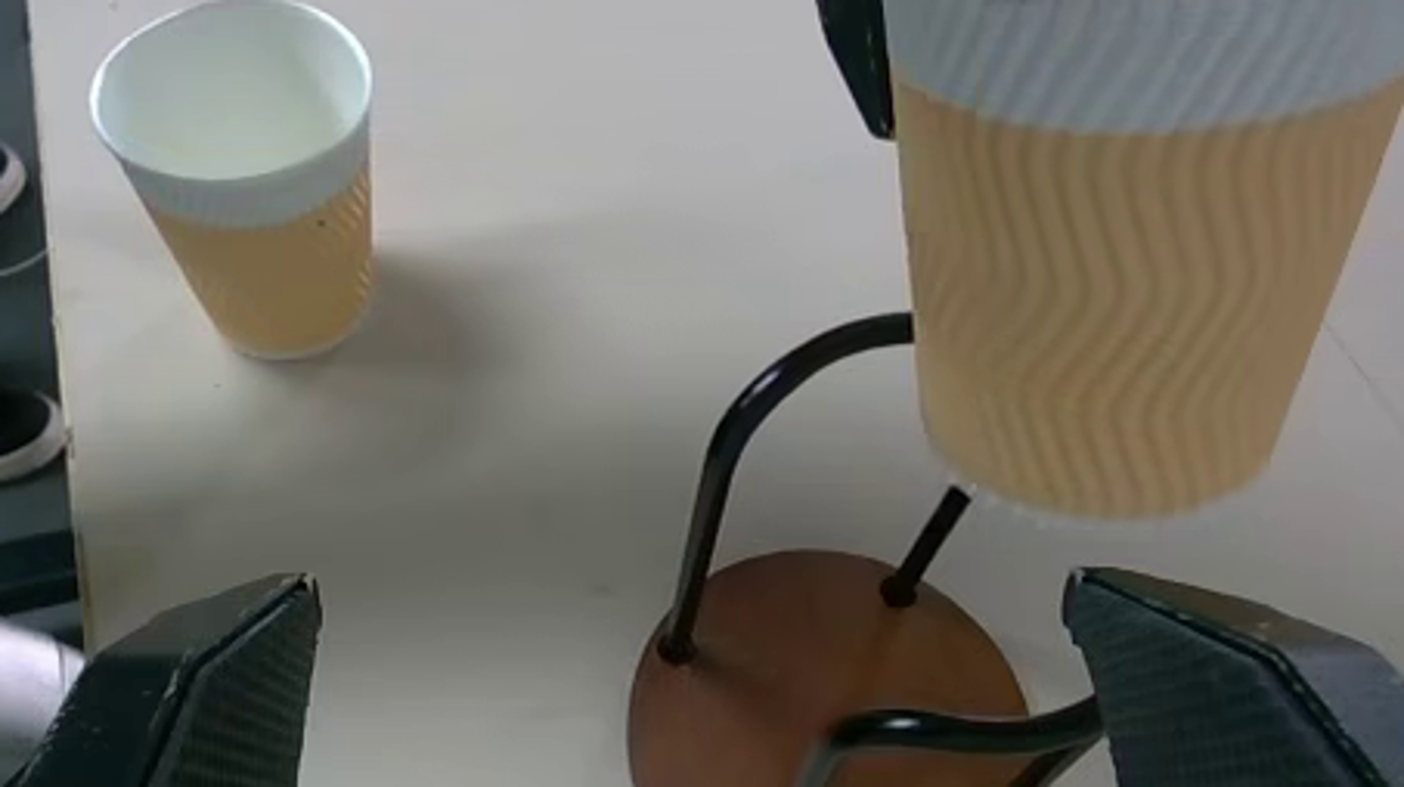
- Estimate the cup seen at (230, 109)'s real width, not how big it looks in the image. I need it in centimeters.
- about 6.1 cm
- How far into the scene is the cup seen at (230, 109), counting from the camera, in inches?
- about 13.8 in
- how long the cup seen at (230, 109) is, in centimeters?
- about 9.7 cm
